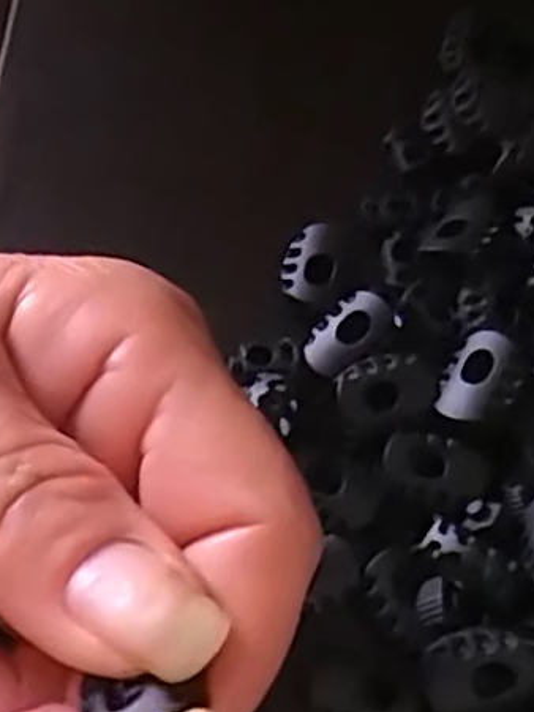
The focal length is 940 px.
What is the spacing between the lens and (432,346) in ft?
0.67

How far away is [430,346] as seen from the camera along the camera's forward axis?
0.667 feet

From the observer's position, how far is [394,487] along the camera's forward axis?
19.4 centimetres

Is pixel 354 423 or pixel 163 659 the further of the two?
pixel 354 423

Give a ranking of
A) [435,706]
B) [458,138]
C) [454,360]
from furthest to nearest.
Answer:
[458,138], [454,360], [435,706]

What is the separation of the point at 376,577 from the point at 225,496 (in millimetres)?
70

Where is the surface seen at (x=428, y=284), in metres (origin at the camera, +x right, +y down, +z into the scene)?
(0.036, -0.016, 0.209)

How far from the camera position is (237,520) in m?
0.13

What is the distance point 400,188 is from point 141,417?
0.12 meters

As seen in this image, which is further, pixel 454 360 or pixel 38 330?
pixel 454 360

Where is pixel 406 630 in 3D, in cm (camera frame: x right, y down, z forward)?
(2.8, 5.5, 18.7)

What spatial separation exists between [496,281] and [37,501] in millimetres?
123

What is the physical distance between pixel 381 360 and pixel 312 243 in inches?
1.43

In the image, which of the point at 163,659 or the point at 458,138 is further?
the point at 458,138

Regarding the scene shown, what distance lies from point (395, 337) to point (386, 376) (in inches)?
0.42

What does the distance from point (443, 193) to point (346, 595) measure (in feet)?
0.32

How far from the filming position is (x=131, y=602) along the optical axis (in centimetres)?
11.7

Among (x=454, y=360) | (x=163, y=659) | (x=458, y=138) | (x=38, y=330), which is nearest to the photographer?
(x=163, y=659)

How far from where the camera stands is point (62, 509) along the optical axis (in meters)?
0.12

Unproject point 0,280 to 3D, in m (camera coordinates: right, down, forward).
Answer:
(-0.041, -0.012, 0.142)

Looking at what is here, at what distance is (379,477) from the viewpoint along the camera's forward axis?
0.20 m

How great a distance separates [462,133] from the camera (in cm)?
22.9

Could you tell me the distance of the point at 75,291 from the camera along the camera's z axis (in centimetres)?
14.3
